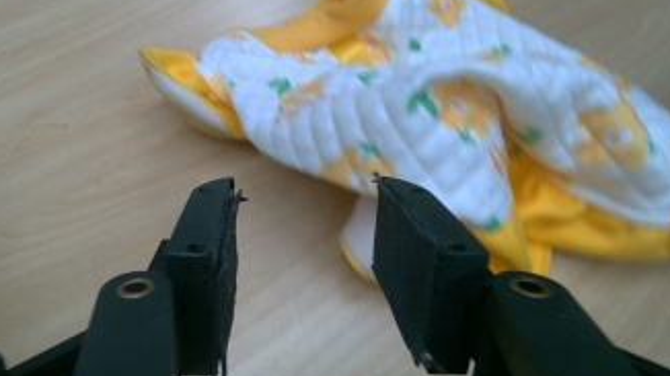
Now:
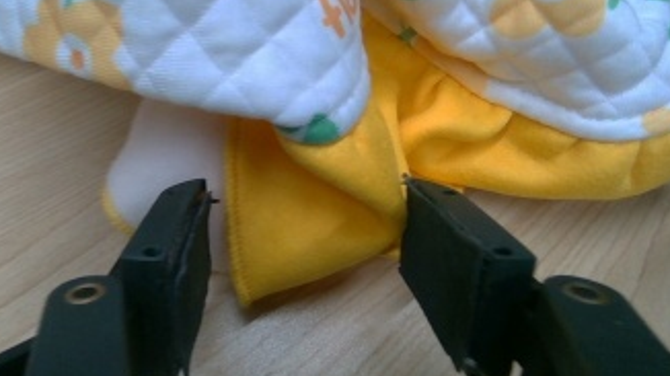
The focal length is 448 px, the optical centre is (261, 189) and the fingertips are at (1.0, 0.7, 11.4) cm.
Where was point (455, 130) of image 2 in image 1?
[550, 213]
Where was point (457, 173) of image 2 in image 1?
[548, 238]
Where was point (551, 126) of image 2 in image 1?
[612, 214]
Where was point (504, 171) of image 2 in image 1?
[580, 239]
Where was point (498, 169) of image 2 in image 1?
[576, 238]
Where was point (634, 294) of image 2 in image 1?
[668, 323]
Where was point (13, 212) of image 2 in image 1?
[262, 253]
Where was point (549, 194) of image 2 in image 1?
[610, 254]
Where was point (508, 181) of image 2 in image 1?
[583, 246]
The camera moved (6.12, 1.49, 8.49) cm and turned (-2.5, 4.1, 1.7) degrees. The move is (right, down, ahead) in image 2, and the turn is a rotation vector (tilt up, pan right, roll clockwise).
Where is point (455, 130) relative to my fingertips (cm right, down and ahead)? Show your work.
In image 1: (550, 213)
Lens distortion: small
Without the rotation = (550, 213) rotated by (2.5, -4.1, -1.7) degrees = (507, 185)
Parallax in y = 185 - 130 = 55 px
Pixels from centre = 185 - 189 = -4 px
Depth = (focal length * move down - pixels from centre * move ahead) / parallax = (448 * 1.49 - (-4) * 8.49) / 55 = (667.52 - (-33.96)) / 55 = 701.48 / 55 = 12.8 cm
Right of the camera = (x - centre x) * depth / focal length = (455 - 261) * 12.8 / 448 = 5.5 cm
Down from the camera = (y - centre y) * depth / focal length = (130 - 189) * 12.8 / 448 = -1.7 cm
From the fingertips = (right, down, depth) - fingertips = (5.5, -1.7, 12.8) - (1.0, 0.7, 11.4) = (4.5, -2.4, 1.4) cm
Would the fingertips close on that exact spot? no
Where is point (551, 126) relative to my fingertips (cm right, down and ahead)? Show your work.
In image 1: (612, 214)
Lens distortion: small
Without the rotation = (612, 214) rotated by (2.5, -4.1, -1.7) degrees = (563, 184)
Parallax in y = 184 - 126 = 58 px
Pixels from centre = 184 - 189 = -5 px
Depth = (focal length * move down - pixels from centre * move ahead) / parallax = (448 * 1.49 - (-5) * 8.49) / 58 = (667.52 - (-42.45)) / 58 = 709.97 / 58 = 12.2 cm
Right of the camera = (x - centre x) * depth / focal length = (551 - 261) * 12.2 / 448 = 7.9 cm
Down from the camera = (y - centre y) * depth / focal length = (126 - 189) * 12.2 / 448 = -1.7 cm
From the fingertips = (right, down, depth) - fingertips = (7.9, -1.7, 12.2) - (1.0, 0.7, 11.4) = (6.9, -2.4, 0.8) cm
Would the fingertips close on that exact spot? no
